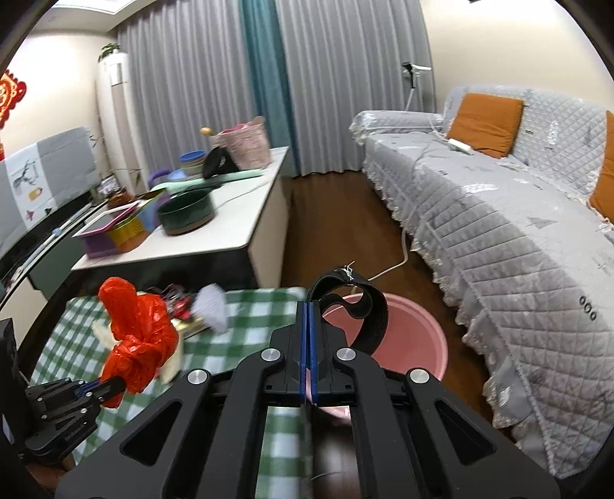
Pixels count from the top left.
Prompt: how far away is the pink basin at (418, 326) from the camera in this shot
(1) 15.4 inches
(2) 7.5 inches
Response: (1)

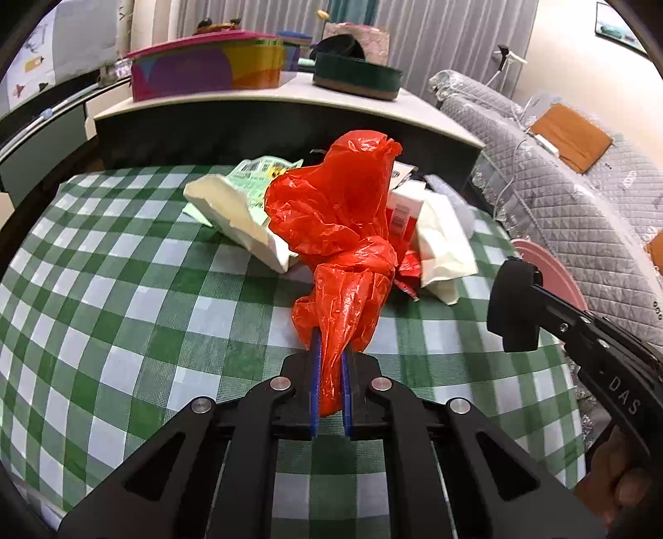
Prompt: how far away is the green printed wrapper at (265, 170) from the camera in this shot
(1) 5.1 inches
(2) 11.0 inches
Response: (2)

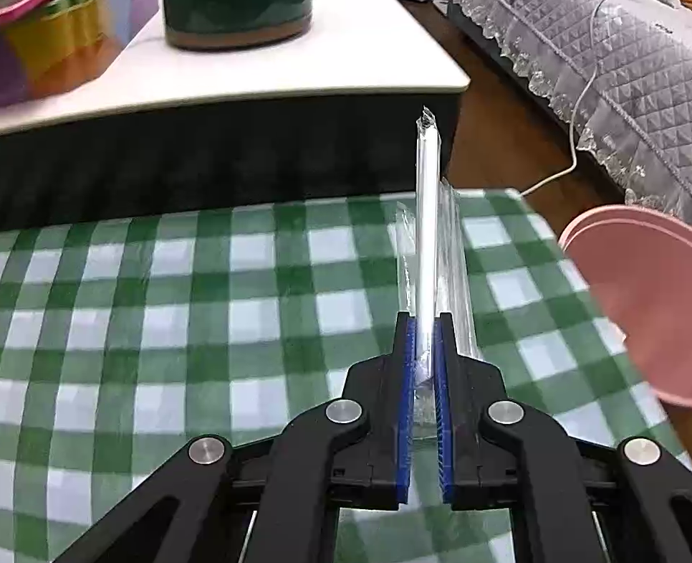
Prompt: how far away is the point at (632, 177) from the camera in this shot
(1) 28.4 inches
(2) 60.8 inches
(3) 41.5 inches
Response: (1)

